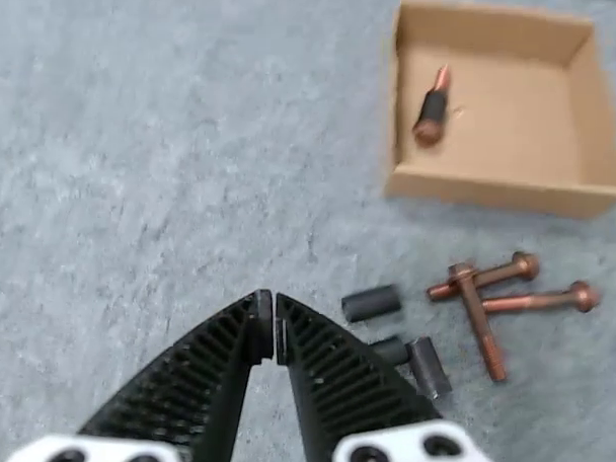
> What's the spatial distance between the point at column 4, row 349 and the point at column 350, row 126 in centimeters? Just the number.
27.0
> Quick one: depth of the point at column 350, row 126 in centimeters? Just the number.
34.2
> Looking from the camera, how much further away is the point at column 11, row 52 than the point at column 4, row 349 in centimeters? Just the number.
9.0
